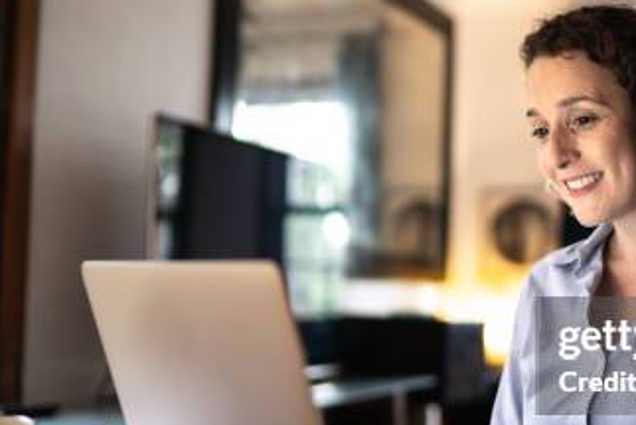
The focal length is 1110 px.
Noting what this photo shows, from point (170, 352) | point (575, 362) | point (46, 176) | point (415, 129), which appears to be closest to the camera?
point (170, 352)

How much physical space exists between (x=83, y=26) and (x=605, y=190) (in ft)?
8.29

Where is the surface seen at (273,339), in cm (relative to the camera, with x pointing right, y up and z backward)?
(-3, -10, -88)

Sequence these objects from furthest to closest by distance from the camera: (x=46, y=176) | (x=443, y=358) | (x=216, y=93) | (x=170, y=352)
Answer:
1. (x=443, y=358)
2. (x=216, y=93)
3. (x=46, y=176)
4. (x=170, y=352)

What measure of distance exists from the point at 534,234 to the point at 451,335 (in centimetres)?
157

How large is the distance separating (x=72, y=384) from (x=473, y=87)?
4193 mm

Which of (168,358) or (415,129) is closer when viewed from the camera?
(168,358)

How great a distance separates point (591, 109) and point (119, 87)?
258 cm

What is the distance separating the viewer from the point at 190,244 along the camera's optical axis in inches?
143

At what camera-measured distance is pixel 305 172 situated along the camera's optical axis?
449cm

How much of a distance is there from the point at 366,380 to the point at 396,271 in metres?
1.28

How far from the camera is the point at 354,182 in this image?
5447 millimetres

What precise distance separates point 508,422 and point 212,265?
75cm

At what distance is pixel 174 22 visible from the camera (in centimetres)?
413

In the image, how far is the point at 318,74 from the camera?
5021 mm

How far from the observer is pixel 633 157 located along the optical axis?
1495 mm

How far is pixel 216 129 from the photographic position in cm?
409

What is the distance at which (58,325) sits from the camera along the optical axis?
354 centimetres

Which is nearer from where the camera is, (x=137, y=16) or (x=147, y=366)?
(x=147, y=366)

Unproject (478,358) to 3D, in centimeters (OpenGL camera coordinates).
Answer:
(88, -80, -601)

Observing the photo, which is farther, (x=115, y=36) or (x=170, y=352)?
(x=115, y=36)

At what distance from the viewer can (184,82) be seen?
4.17 m

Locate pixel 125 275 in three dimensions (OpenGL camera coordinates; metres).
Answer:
(-0.18, -0.06, -1.09)
